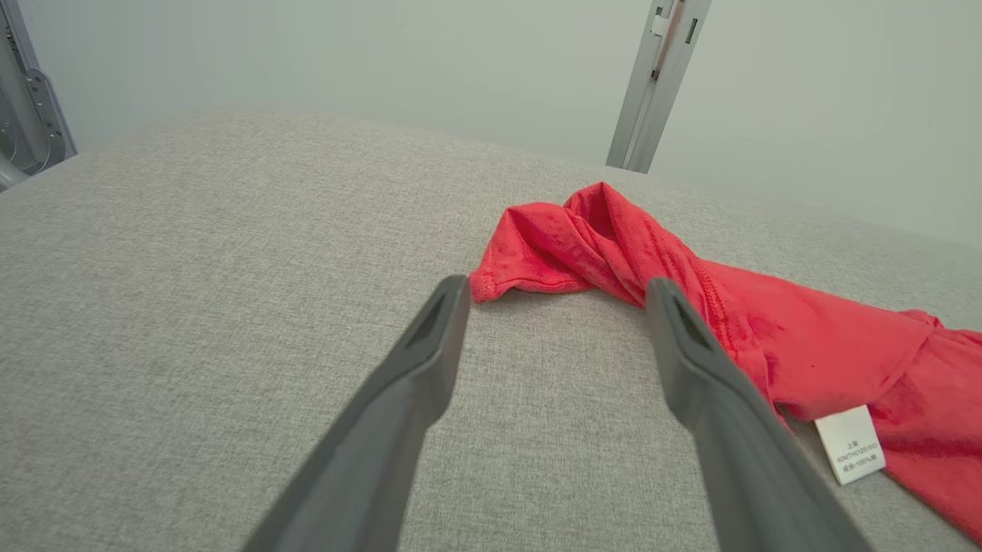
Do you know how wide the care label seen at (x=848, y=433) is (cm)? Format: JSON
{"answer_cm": 2.6}

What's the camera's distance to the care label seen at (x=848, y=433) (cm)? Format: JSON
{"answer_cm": 20.8}

